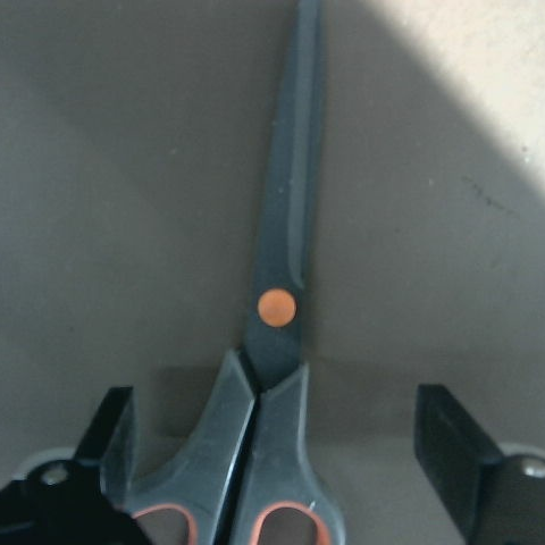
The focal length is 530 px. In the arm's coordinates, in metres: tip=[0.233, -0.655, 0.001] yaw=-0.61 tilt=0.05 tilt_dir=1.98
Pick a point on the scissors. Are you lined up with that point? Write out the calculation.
Scissors: at (273, 329)
Where the gripper would land: (276, 399)
Error right in the picture ≈ -0.001 m
Error up in the picture ≈ 0.025 m
Picture right, in the arm's axes = (cos(yaw), sin(yaw)) = (cos(-0.61), sin(-0.61)) = (0.820, -0.573)
Picture up, in the arm's axes = (-sin(yaw), cos(yaw)) = (0.573, 0.820)
Move = error right × picture right + error up × picture up = -0.001 × (0.820, -0.573) + 0.025 × (0.573, 0.820) = (0.014, 0.021) m
Target = tip + move = (0.233, -0.655) + (0.014, 0.021) = (0.247, -0.634) m
Length of the move = √(0.014² + 0.021²) = 0.025 m
Lined up (within 0.02 m)? 0.025 ≥ 0.02, so no
